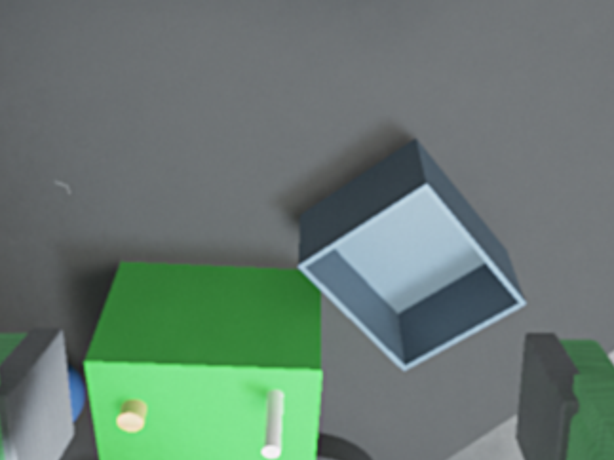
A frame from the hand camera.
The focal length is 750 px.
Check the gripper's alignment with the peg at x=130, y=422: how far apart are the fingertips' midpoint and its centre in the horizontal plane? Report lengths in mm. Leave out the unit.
155
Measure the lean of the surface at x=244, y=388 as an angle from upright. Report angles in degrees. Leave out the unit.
90
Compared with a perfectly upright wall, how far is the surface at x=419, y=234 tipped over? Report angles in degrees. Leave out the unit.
90
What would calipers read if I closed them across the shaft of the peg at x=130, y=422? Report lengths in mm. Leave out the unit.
10
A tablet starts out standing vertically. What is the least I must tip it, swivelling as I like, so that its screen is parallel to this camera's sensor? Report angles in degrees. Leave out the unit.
55
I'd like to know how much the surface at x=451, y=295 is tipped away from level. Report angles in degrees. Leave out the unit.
89
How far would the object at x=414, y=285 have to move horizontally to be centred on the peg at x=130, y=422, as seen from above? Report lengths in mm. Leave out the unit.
126
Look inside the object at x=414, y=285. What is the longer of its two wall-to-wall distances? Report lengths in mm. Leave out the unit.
73
